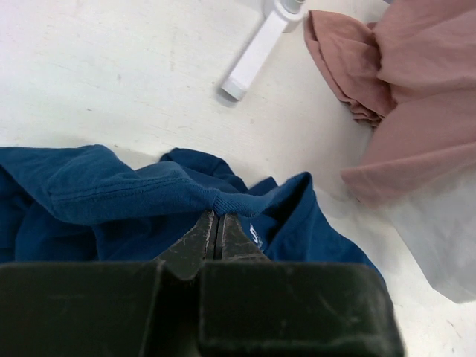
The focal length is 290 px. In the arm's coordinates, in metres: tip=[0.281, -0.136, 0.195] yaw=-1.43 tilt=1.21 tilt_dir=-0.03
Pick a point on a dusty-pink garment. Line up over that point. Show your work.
Dusty-pink garment: at (424, 140)
Where the gripper would land: (156, 240)
Gap right in the picture ≈ 0.241 m
Gap up in the picture ≈ 0.101 m
Picture right, in the arm's axes = (cos(yaw), sin(yaw)) = (cos(-1.43), sin(-1.43)) = (0.140, -0.990)
Picture up, in the arm's axes = (-sin(yaw), cos(yaw)) = (0.990, 0.140)
Move = gap right * picture right + gap up * picture up = 0.241 * (0.140, -0.990) + 0.101 * (0.990, 0.140) = (0.134, -0.224) m
Goal = tip + move = (0.281, -0.136) + (0.134, -0.224) = (0.415, -0.360) m
Length of the move = sqrt(0.134^2 + (-0.224)^2) = 0.261 m
Lined up before moving (within 0.02 m)? 0.261 >= 0.02, so no
